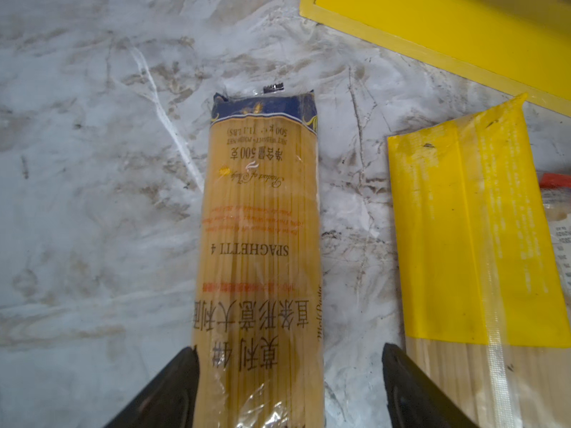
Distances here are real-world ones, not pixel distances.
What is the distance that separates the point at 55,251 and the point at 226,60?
0.180m

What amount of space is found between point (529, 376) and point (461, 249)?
0.221ft

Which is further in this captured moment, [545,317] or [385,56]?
[385,56]

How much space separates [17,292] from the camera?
0.151m

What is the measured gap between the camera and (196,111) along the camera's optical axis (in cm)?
19.3

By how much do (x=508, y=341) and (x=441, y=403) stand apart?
0.102 metres

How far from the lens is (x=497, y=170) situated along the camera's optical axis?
0.485 ft

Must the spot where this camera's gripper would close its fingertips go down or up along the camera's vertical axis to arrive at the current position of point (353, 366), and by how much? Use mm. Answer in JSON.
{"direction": "down", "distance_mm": 38}

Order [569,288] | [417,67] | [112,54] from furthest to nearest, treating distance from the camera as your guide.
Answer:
[417,67]
[112,54]
[569,288]

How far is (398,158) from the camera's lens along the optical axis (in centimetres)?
18.0

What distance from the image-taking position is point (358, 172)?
190 mm

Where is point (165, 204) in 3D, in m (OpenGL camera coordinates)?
(-0.084, 0.005, -0.172)

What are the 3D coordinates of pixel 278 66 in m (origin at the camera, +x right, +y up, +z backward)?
(-0.005, 0.117, -0.211)

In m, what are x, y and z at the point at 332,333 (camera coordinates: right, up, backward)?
(0.031, -0.075, -0.157)

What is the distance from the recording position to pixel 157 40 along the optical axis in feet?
0.683

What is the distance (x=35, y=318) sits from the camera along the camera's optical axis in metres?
0.148

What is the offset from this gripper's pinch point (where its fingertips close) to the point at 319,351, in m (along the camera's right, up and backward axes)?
(0.018, -0.022, -0.048)

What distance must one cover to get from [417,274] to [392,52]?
7.45 inches

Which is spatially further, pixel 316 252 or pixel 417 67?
pixel 417 67

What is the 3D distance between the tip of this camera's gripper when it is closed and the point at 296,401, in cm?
5.0

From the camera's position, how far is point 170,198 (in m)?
0.173

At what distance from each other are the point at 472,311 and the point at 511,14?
0.276 metres

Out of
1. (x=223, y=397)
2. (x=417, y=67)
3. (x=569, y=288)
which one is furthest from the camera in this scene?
(x=417, y=67)

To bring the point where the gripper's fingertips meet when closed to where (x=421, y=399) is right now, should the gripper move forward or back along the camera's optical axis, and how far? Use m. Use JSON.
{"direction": "back", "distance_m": 0.027}

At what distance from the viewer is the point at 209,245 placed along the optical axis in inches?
5.58

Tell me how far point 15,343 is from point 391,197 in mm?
260
